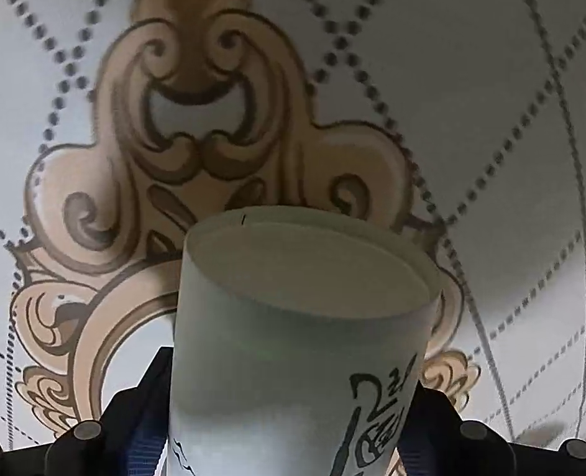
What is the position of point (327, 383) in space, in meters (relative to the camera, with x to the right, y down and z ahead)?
(0.007, 0.026, 0.066)

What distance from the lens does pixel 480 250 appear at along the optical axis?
127mm

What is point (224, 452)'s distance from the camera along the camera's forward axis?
0.234 ft

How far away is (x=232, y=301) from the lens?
0.07 meters

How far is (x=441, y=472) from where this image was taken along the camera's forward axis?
0.07 metres

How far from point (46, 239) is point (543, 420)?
274mm

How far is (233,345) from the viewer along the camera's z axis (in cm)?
6.8

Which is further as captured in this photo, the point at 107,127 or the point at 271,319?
the point at 107,127

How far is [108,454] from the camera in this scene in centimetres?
6.5

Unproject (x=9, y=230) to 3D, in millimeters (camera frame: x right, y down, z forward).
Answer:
(-100, -4, 107)

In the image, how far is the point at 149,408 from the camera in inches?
3.29

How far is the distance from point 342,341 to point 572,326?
0.16m

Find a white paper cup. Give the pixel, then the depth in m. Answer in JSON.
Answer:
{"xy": [281, 393], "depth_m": 0.066}

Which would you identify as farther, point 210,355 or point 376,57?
point 376,57

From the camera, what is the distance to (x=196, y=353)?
7.5 centimetres

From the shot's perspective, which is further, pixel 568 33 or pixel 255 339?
pixel 568 33

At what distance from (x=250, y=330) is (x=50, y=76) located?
92 mm
